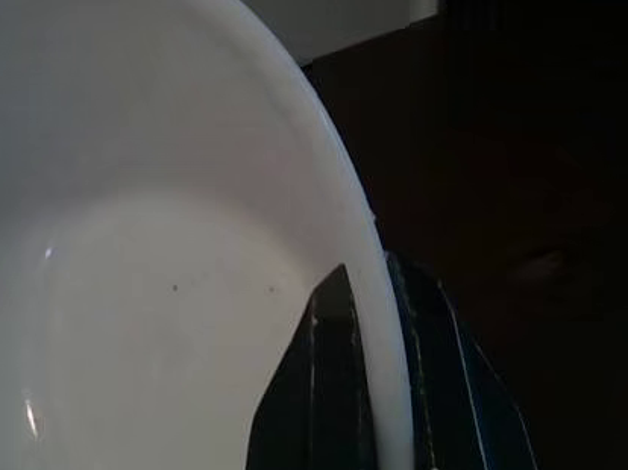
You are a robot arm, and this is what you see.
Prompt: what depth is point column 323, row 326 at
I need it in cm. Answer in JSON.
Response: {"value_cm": 7.8}

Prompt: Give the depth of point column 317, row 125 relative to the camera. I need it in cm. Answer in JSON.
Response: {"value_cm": 7.5}

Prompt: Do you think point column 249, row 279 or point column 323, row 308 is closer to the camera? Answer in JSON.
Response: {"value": "point column 323, row 308"}

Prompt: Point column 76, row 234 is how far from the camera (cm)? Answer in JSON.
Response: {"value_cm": 13.9}

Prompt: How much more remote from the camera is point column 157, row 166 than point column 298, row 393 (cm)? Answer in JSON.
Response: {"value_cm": 5.3}

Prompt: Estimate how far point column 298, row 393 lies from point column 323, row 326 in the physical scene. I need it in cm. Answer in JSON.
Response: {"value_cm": 0.9}

